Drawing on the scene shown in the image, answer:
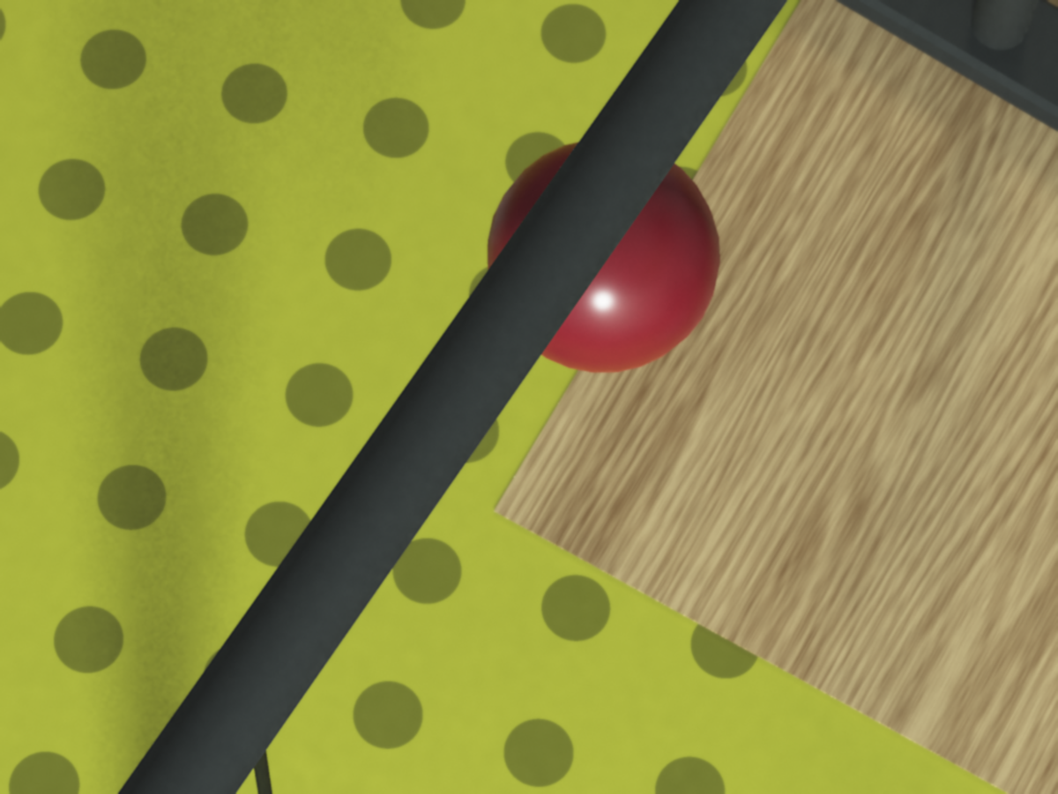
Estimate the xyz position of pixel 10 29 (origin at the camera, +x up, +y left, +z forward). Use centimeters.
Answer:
(10.5, 14.9, 105.2)

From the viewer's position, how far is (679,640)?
3.269 feet

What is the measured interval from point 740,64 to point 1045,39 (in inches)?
16.38

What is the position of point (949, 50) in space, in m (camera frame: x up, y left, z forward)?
(0.099, -0.120, 1.046)

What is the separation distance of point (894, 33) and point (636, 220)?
41.8 centimetres

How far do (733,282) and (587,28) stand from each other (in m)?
0.09

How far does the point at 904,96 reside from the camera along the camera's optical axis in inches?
41.44

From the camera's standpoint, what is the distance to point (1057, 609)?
3.287 ft

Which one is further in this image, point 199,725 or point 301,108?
point 301,108

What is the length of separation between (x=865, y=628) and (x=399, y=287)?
0.16 m

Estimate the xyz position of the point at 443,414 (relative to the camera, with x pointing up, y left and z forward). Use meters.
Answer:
(-0.003, 0.014, 0.617)

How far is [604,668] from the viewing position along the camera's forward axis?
99.3cm

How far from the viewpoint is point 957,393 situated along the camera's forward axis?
1.02m

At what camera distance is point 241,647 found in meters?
0.60

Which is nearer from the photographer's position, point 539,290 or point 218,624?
point 539,290

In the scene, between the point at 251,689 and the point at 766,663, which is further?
the point at 766,663

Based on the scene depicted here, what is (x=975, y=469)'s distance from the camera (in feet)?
3.33

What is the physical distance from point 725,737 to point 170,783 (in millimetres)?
410

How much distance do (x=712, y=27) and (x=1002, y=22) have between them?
1.317 feet

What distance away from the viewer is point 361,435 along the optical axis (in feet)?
3.33

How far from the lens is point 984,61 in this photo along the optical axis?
1044 millimetres
